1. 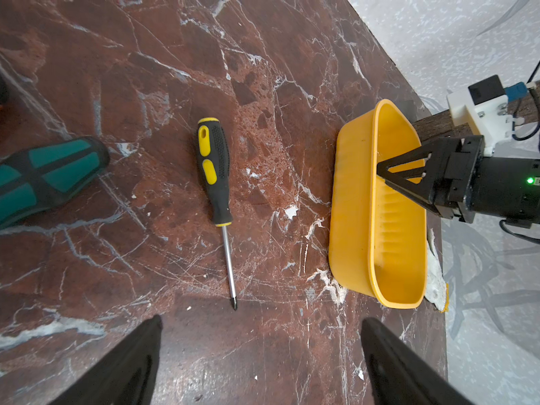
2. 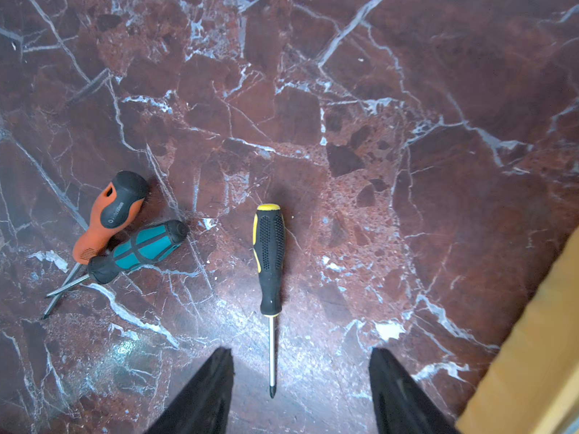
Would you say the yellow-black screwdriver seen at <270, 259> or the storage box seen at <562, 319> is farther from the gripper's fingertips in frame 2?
The storage box
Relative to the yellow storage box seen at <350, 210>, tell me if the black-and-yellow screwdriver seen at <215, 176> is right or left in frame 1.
Left
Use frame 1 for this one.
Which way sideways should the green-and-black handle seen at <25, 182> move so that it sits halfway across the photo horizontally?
Right
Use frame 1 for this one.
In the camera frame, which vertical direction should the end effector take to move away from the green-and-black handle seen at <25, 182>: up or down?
Down
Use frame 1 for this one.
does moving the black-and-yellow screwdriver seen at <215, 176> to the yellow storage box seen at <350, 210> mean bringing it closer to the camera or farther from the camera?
Farther
